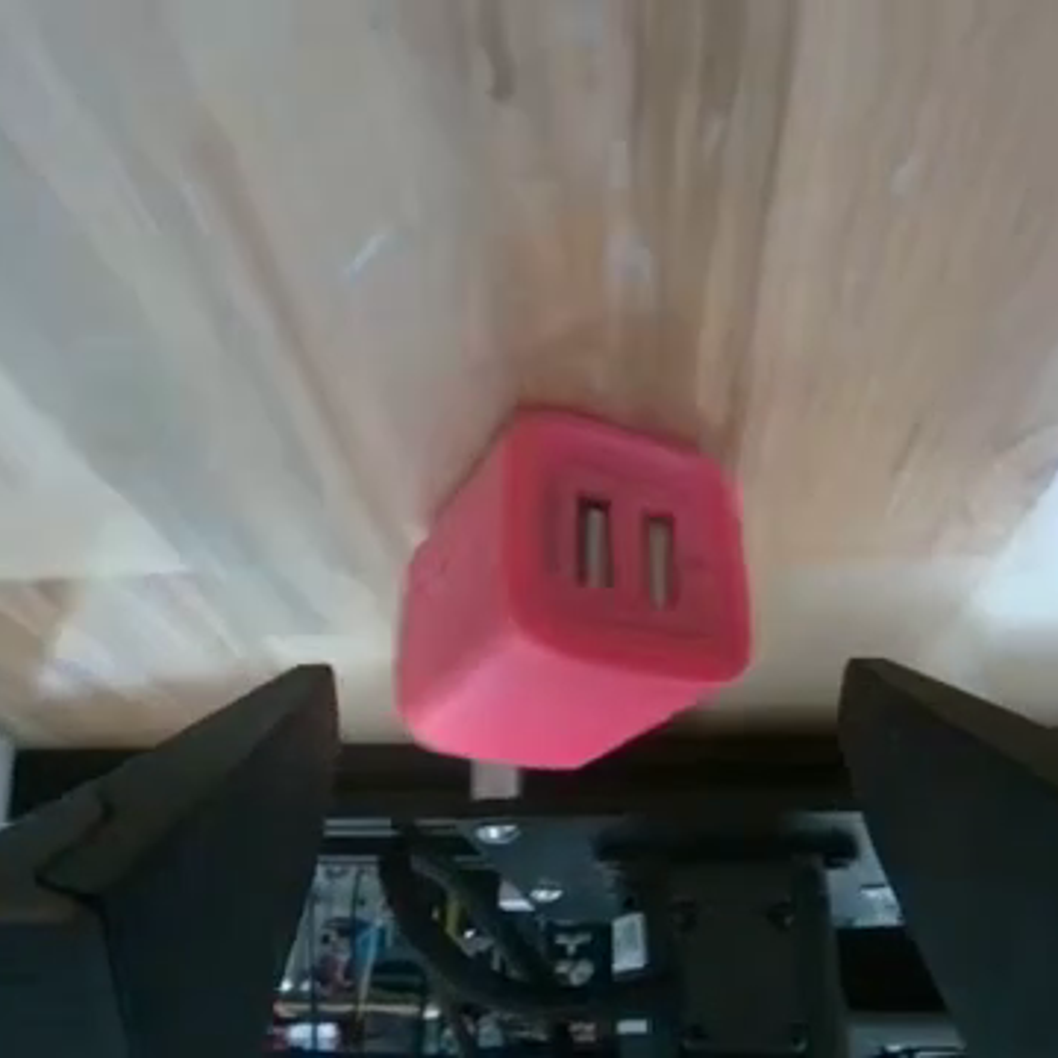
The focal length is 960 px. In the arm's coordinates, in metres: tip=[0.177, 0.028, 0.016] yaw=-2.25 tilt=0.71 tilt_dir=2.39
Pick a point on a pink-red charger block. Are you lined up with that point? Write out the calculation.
Pink-red charger block: at (577, 589)
Spot straight below the gripper: (603, 684)
Gap right in the image ≈ -0.004 m
Gap up in the image ≈ 0.008 m
Image right, in the arm's axes = (cos(yaw), sin(yaw)) = (cos(-2.25), sin(-2.25)) = (-0.628, -0.778)
Image up, in the arm's axes = (-sin(yaw), cos(yaw)) = (0.778, -0.628)
Move = gap right * image right + gap up * image up = -0.004 * (-0.628, -0.778) + 0.008 * (0.778, -0.628) = (0.009, -0.002) m
Goal = tip + move = (0.177, 0.028) + (0.009, -0.002) = (0.186, 0.026) m
Distance to move = sqrt(0.009^2 + (-0.002)^2) = 0.009 m
Lined up (within 0.02 m)? 0.009 < 0.02, so yes
